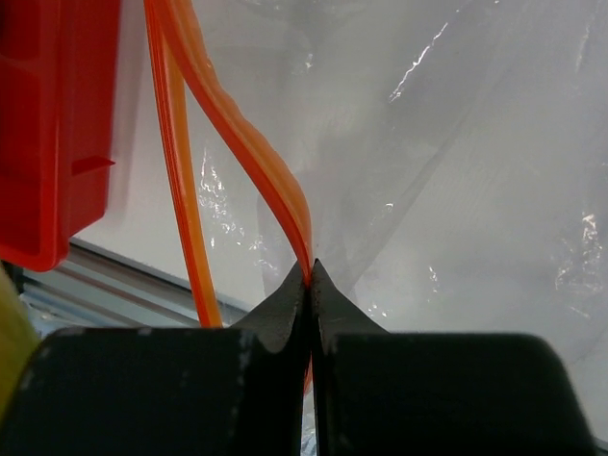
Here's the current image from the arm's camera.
Q1. Taking depth into account, what's the distance between the spot at column 368, row 184 and the point at column 459, row 190? [mm]
A1. approx. 54 mm

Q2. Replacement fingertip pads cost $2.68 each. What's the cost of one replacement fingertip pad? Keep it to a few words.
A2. $2.68 each

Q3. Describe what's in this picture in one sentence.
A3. A close-up wrist-camera view of black gripper fingers at a translucent orange strip on clear crinkly plastic, with part of a red plastic container at the upper left and something yellow at the lower left edge.

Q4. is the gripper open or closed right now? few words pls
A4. Closed, or very nearly

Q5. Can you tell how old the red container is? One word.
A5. Unknown

